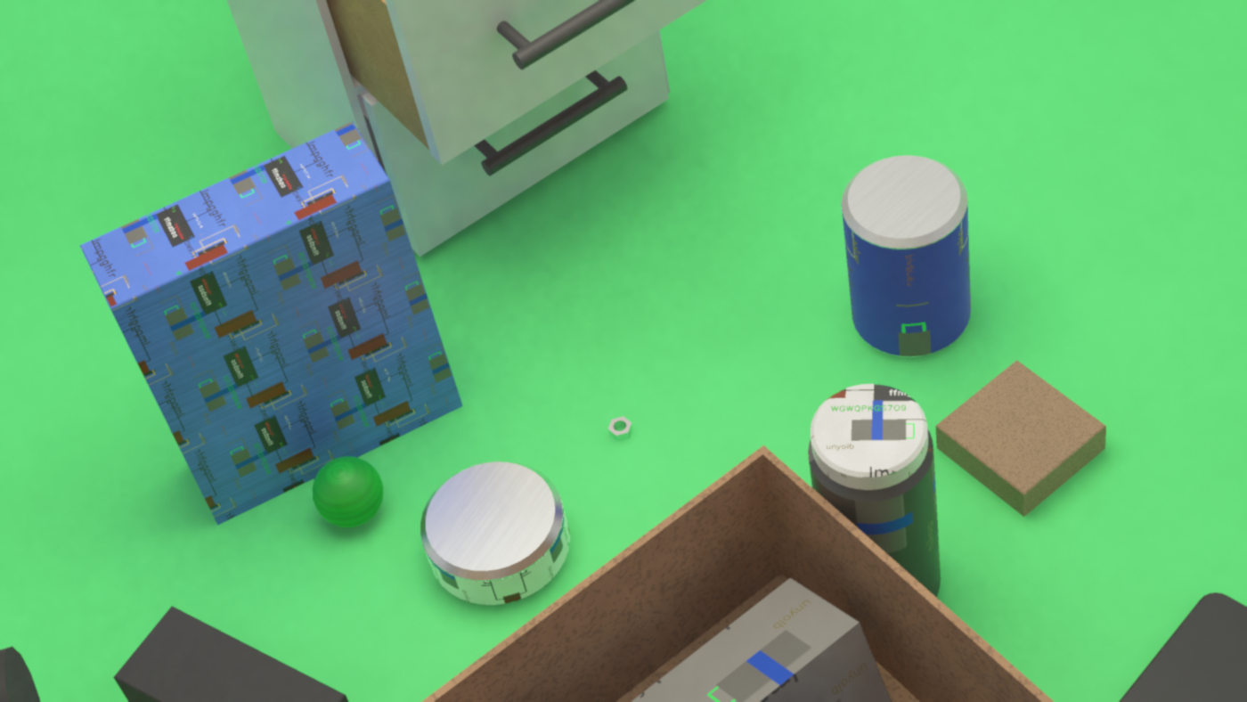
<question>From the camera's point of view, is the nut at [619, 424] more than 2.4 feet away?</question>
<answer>yes</answer>
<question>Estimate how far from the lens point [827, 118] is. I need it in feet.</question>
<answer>5.0 feet</answer>
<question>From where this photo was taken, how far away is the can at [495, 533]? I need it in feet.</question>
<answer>4.2 feet</answer>
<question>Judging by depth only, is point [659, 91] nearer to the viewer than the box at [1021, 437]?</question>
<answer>no</answer>
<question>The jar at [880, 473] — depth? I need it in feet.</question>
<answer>3.7 feet</answer>
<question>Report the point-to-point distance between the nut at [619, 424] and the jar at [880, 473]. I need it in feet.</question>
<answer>0.9 feet</answer>
